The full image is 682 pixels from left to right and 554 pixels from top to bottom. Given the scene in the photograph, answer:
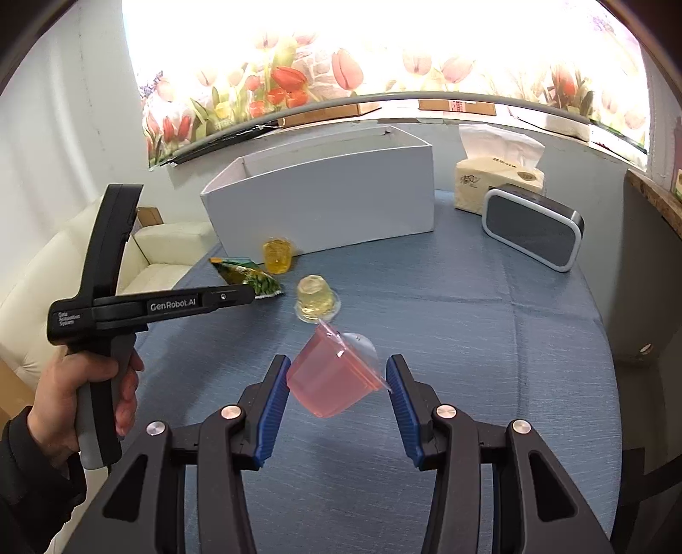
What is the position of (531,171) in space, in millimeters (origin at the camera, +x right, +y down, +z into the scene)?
(283, -178, 270)

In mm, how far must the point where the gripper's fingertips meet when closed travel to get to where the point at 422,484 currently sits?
103

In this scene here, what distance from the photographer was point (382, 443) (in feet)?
0.521

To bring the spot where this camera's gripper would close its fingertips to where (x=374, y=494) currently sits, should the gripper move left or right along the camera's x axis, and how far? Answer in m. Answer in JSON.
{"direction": "right", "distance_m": 0.023}

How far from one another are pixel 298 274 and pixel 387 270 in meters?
0.106

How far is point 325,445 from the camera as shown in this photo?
165mm

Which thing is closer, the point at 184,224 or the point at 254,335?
the point at 254,335

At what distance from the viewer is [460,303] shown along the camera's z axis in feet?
0.773

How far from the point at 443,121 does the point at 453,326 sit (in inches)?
17.37

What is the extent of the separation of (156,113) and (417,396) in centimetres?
96.5

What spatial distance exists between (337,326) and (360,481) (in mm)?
141

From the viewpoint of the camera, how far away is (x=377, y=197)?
0.979 feet

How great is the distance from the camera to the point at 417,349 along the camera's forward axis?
0.210 metres

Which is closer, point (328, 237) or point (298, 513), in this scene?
point (298, 513)

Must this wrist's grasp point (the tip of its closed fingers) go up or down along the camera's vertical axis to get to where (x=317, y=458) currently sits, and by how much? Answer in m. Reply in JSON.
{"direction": "down", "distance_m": 0.079}

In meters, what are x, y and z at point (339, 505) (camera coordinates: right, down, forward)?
(0.002, 0.138, 0.131)

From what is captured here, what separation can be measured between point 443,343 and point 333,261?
0.556 feet

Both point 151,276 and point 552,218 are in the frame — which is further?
point 151,276

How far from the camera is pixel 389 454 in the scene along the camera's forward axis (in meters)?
0.152

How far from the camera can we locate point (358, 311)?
25.5 cm

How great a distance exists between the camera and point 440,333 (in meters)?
0.217

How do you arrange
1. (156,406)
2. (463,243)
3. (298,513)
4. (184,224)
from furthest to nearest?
(184,224) → (463,243) → (156,406) → (298,513)

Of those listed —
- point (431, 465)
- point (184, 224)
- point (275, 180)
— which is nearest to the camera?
point (431, 465)

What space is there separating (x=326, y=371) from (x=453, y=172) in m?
0.534

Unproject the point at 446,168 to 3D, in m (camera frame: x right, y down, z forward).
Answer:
(0.232, -0.268, 0.474)

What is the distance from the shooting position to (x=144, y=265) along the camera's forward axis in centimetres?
108.5

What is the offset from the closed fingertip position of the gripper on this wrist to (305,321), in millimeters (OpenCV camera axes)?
(-32, -10, 128)
